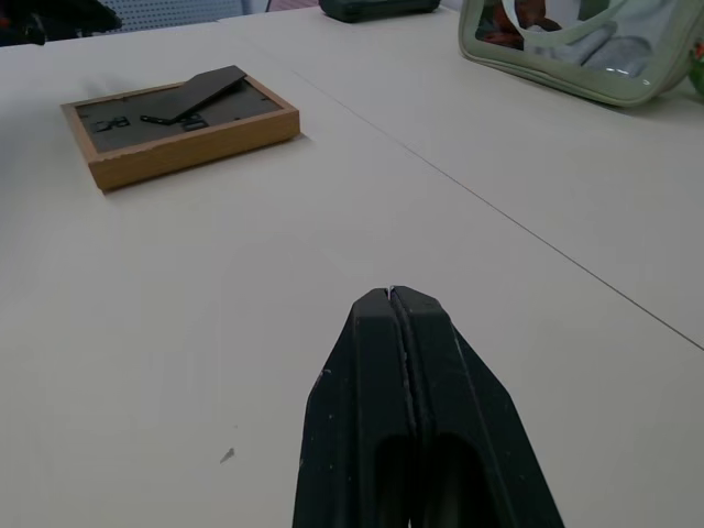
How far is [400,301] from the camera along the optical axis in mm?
81

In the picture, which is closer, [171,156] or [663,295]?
[663,295]

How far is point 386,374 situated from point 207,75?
1.389 ft

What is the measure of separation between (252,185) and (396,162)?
11.3cm

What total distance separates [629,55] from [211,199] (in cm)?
39.0

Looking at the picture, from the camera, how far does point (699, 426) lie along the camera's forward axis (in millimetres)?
184

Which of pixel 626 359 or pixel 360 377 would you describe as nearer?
pixel 360 377

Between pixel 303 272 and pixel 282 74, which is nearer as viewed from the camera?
pixel 303 272

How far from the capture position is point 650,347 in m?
0.215

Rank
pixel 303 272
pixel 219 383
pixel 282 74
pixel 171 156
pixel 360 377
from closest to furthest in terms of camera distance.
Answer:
pixel 360 377, pixel 219 383, pixel 303 272, pixel 171 156, pixel 282 74

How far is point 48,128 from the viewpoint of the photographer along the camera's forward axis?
37.8cm

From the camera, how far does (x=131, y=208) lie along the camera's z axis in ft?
0.959

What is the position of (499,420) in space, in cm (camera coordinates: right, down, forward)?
(2.2, 2.2, 6.1)

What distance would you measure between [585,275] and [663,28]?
0.890ft

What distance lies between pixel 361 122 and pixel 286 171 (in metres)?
0.104

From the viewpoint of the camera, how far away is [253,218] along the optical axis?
11.20 inches

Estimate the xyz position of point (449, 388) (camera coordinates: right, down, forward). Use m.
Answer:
(0.015, 0.018, 0.062)

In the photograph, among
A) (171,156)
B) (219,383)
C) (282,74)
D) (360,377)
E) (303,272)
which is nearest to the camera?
(360,377)

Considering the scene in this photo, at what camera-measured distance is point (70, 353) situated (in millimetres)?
206

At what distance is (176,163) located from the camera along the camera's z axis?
0.324 m

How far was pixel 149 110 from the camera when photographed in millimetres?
353

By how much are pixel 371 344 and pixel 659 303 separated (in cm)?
23.7

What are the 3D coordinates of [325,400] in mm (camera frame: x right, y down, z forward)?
(-3, 20, 64)
